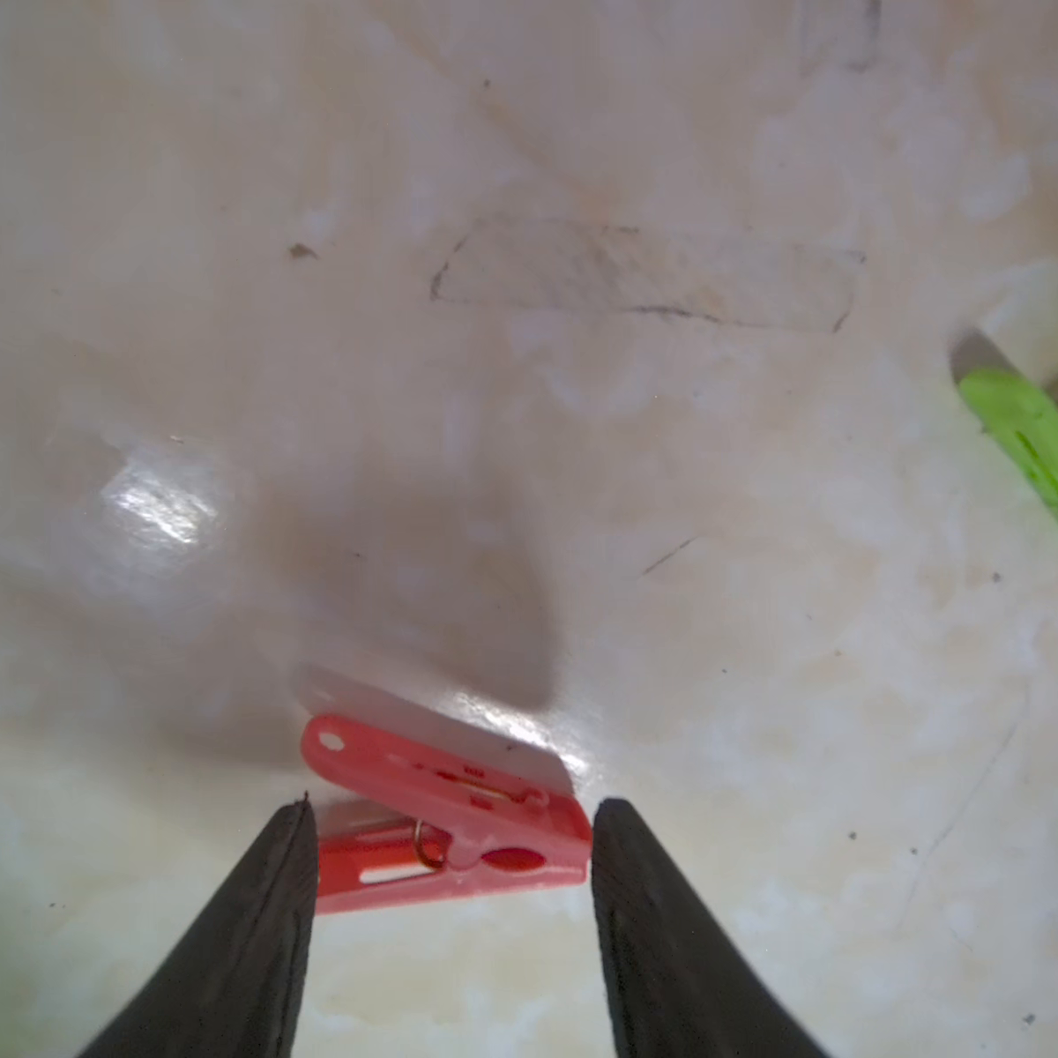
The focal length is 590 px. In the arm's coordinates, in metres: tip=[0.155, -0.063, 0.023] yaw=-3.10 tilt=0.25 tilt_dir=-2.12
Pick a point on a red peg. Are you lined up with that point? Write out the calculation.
Red peg: pixel (371, 758)
Spot straight below the gripper: (438, 827)
Error right in the picture ~ -0.011 m
Error up in the picture ~ 0.010 m
Picture right, in the arm's axes = (cos(yaw), sin(yaw)) = (cos(-3.10), sin(-3.10)) = (-0.999, -0.042)
Picture up, in the arm's axes = (-sin(yaw), cos(yaw)) = (0.042, -0.999)
Move = error right * picture right + error up * picture up = -0.011 * (-0.999, -0.042) + 0.010 * (0.042, -0.999) = (0.011, -0.010) m
New position = tip + move = (0.155, -0.063) + (0.011, -0.010) = (0.166, -0.073) m
Distance to move = sqrt(0.011**2 + (-0.010)**2) = 0.015 m
Lined up (within 0.02 m)? 0.015 < 0.02, so yes
